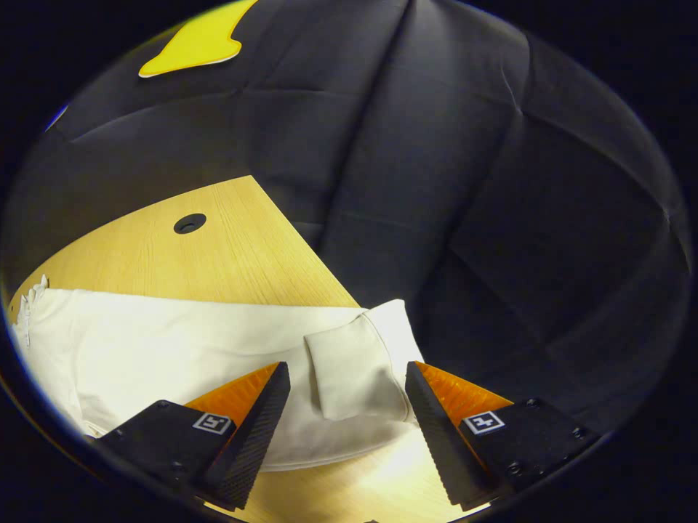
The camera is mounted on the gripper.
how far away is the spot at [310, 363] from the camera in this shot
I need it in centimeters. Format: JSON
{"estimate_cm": 15.4}
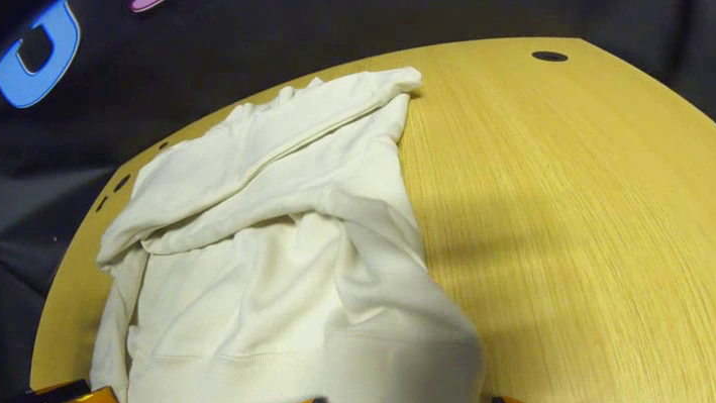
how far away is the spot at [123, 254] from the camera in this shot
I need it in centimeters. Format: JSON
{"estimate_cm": 27.9}
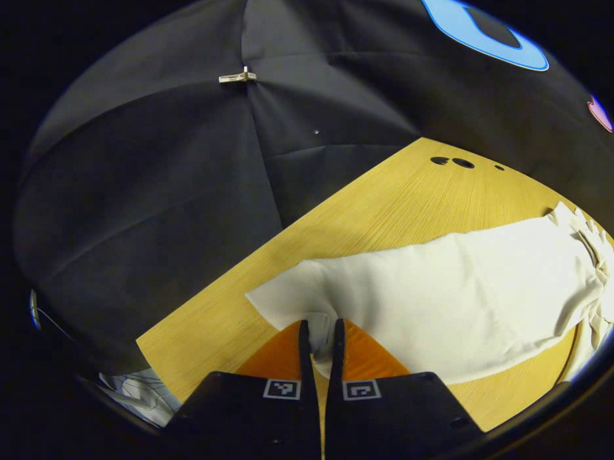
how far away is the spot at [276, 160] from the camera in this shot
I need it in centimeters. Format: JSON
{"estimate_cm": 57.4}
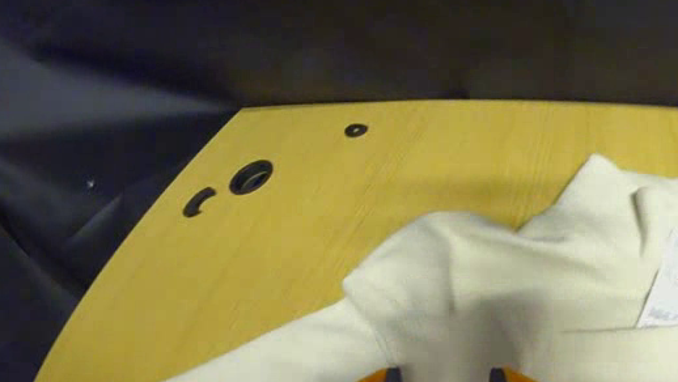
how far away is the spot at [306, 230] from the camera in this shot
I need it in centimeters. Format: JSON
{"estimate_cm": 34.9}
